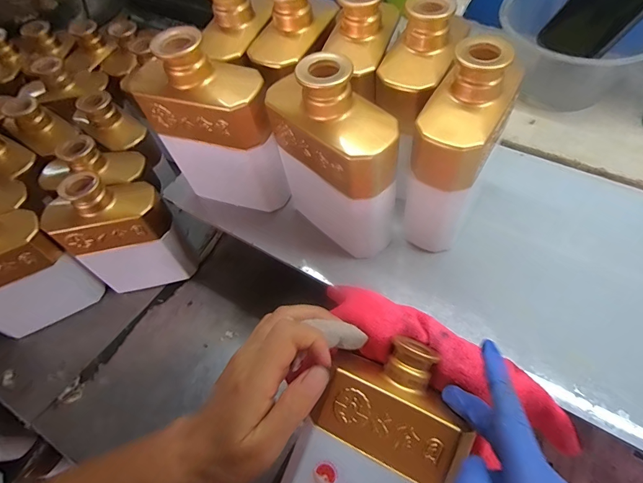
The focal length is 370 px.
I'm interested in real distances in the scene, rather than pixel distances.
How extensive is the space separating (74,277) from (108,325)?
6.9 centimetres

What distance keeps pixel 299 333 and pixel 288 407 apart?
0.144ft

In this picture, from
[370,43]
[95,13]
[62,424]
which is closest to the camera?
[370,43]

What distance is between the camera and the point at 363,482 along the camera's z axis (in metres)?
0.249

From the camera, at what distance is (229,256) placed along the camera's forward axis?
522 millimetres

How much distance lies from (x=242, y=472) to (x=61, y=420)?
12.19 inches

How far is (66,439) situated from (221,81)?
39.9 centimetres

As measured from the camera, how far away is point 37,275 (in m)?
0.430

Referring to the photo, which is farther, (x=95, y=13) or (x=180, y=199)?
(x=95, y=13)

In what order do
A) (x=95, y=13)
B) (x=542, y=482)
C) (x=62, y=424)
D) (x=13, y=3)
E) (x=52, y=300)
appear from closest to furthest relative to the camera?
1. (x=542, y=482)
2. (x=62, y=424)
3. (x=52, y=300)
4. (x=13, y=3)
5. (x=95, y=13)

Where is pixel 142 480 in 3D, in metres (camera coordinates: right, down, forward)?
(-0.117, 0.158, 0.253)

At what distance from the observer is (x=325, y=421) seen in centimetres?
26.1

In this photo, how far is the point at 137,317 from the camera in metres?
0.480

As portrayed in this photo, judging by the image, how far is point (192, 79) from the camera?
0.294 meters

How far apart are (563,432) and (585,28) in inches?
15.37

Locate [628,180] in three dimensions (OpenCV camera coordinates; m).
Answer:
(0.313, -0.062, 0.354)

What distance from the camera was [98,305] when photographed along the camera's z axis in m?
0.500

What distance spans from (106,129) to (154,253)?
0.160m

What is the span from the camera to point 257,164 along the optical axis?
1.127 feet

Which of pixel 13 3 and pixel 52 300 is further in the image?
pixel 13 3

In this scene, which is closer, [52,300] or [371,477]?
[371,477]

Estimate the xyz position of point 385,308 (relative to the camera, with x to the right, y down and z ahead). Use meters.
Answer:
(0.051, 0.053, 0.288)

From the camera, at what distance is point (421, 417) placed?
242 mm
